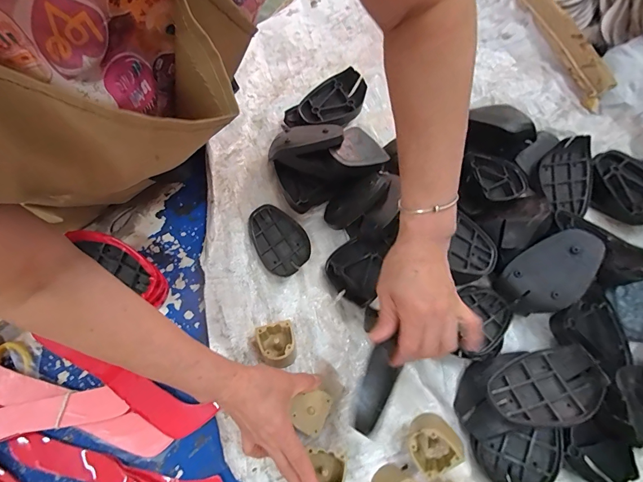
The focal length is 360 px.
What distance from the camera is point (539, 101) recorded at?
2.121 feet

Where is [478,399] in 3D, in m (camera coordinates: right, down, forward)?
(0.183, 0.189, 0.455)

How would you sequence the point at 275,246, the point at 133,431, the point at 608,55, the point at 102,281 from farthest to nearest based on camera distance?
the point at 608,55, the point at 275,246, the point at 133,431, the point at 102,281

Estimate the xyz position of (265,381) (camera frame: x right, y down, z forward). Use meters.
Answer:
(-0.063, 0.152, 0.385)

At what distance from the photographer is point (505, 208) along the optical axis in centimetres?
53.1

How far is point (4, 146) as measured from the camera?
0.608ft

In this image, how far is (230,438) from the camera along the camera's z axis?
0.431m

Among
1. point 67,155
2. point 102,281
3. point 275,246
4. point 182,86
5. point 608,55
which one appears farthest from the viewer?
point 608,55

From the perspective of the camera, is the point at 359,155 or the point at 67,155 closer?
the point at 67,155

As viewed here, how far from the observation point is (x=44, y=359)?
17.48 inches

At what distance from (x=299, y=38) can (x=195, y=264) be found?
1.598 ft

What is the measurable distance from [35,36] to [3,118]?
0.154ft

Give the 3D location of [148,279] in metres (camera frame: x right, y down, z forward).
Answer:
(-0.234, 0.052, 0.461)

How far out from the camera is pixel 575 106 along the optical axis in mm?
649

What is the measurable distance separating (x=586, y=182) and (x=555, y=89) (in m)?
0.183

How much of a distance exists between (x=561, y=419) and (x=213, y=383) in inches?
14.44

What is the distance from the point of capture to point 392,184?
555 millimetres

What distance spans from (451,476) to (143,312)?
0.383 m

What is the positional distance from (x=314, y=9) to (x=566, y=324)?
2.250 ft

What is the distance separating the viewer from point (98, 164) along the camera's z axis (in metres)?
0.244

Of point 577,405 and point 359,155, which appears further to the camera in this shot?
point 359,155

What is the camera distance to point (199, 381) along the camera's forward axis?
0.355 metres

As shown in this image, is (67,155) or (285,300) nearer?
(67,155)
